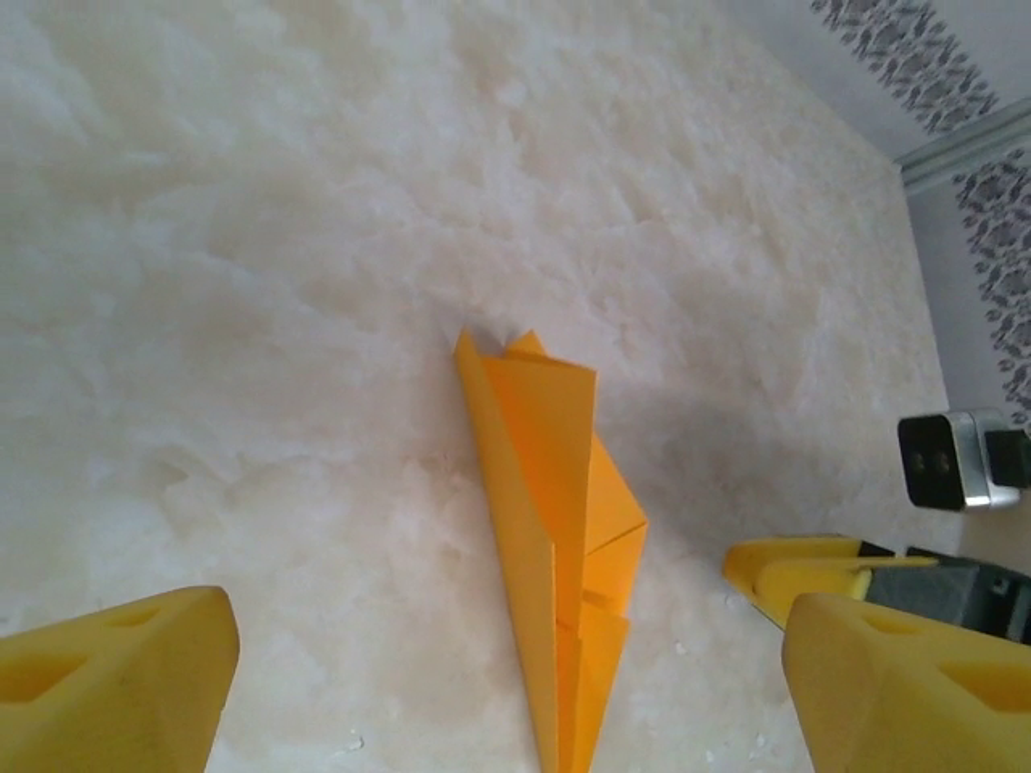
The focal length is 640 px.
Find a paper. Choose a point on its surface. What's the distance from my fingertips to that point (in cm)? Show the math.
Where the fingertips would meet: pixel (510, 623), depth ~ 9.4 cm
Paper: pixel (571, 524), depth ~ 22.4 cm
Ahead = object depth - fingertip depth = 22.4 - 9.4 = 13.0 cm
Right of the fingertips ~ 2.3 cm
Down from the fingertips ~ 1.2 cm
Distance = sqrt(ahead**2 + right**2 + down**2) = sqrt(13.0**2 + 2.3**2 + 1.2**2) = 13.3 cm
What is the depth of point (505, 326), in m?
0.300
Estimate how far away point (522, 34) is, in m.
0.359
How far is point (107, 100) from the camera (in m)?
0.211
